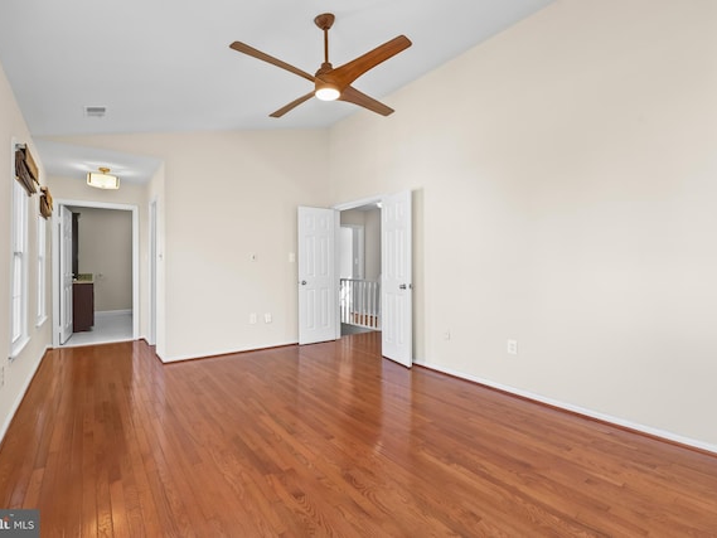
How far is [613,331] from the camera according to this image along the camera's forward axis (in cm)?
286

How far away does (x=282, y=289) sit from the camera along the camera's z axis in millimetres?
5468

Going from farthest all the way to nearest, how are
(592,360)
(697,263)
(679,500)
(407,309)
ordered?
(407,309)
(592,360)
(697,263)
(679,500)

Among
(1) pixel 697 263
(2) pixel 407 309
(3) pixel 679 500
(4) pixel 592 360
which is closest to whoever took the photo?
(3) pixel 679 500

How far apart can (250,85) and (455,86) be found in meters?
2.06

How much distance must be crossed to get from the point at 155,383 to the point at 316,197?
10.8 feet

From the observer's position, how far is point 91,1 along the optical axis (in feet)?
6.99

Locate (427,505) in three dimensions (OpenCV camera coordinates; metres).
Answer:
(0.34, 1.16, 1.89)

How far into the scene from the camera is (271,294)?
537 cm

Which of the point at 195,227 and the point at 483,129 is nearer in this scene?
the point at 483,129

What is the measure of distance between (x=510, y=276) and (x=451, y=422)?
1.42m

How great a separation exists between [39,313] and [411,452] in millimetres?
4780

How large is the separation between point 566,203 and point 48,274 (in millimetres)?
6314

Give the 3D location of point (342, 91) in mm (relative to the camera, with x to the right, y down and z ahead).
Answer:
(-123, -1322, 2878)

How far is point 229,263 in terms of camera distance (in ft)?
16.6

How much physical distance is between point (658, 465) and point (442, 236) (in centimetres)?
255

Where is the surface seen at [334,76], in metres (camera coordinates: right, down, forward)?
(-0.17, -1.35, 2.71)

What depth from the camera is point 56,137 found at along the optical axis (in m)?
4.05

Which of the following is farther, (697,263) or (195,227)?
(195,227)

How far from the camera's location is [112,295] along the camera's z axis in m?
8.66

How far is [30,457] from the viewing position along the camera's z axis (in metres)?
2.36

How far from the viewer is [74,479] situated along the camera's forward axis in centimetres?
212

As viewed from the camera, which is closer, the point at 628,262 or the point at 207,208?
the point at 628,262
